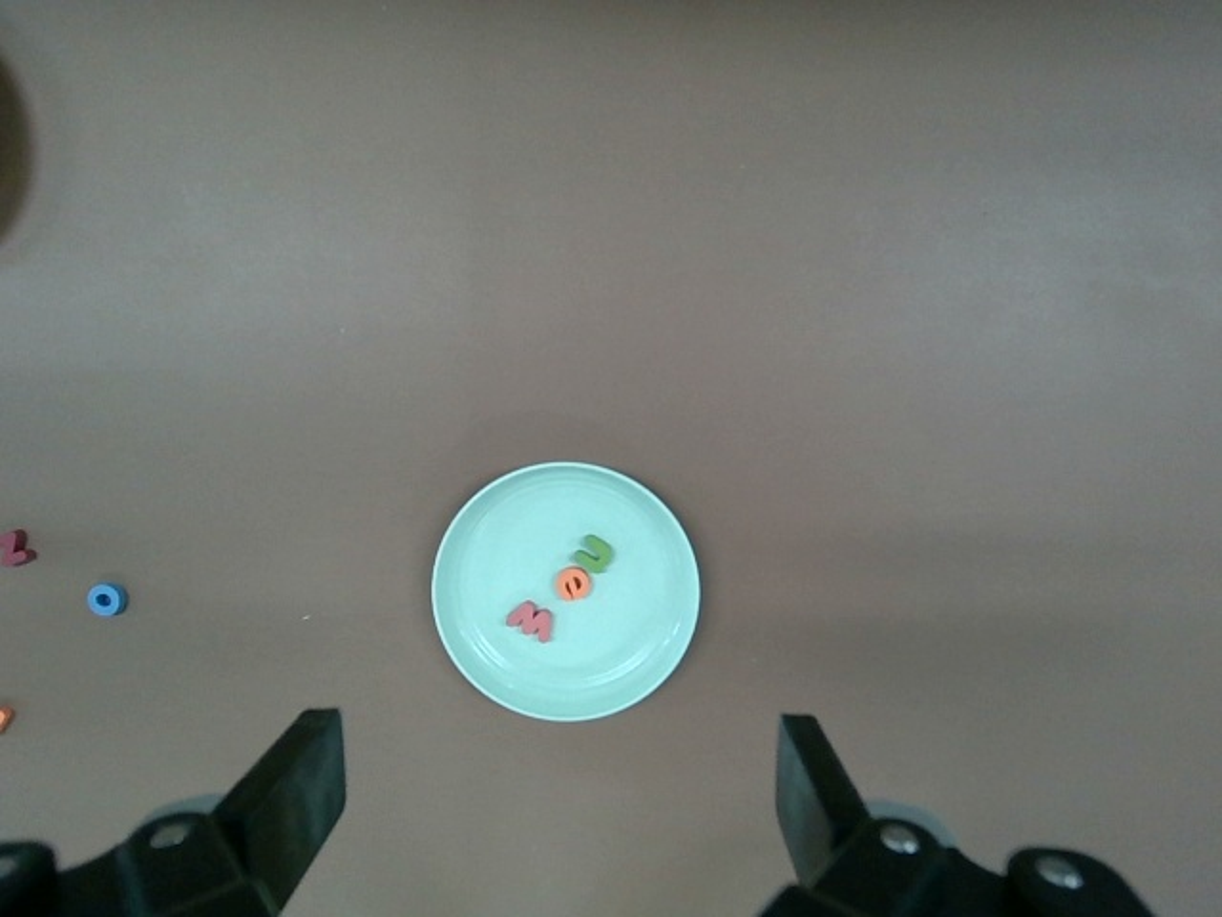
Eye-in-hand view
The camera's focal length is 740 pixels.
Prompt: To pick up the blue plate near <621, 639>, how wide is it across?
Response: My estimate is 19.8 cm.

